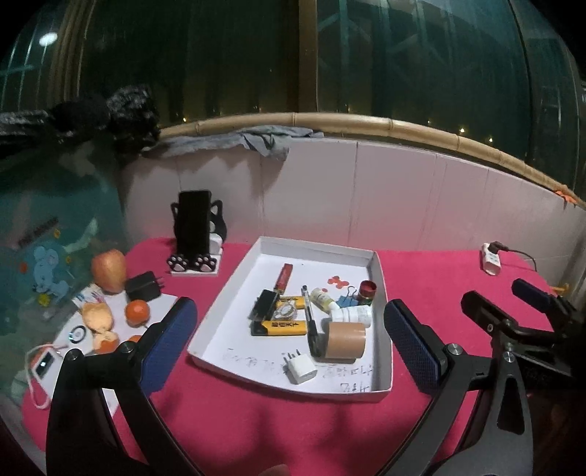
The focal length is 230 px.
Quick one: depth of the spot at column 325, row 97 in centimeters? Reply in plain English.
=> Close to 53.3 centimetres.
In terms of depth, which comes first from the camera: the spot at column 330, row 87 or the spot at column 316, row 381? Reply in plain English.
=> The spot at column 316, row 381 sits closer.
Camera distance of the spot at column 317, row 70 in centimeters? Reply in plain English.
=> I'd estimate 42.7 centimetres.
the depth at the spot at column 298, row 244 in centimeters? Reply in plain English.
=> About 46.9 centimetres from the camera.
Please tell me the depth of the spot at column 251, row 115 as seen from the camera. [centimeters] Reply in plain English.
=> About 42.3 centimetres from the camera.
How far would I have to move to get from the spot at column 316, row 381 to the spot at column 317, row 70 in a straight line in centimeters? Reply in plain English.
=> 61.3 centimetres or so.
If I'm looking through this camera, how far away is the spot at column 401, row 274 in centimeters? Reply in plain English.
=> The spot at column 401, row 274 sits about 43.2 centimetres away.
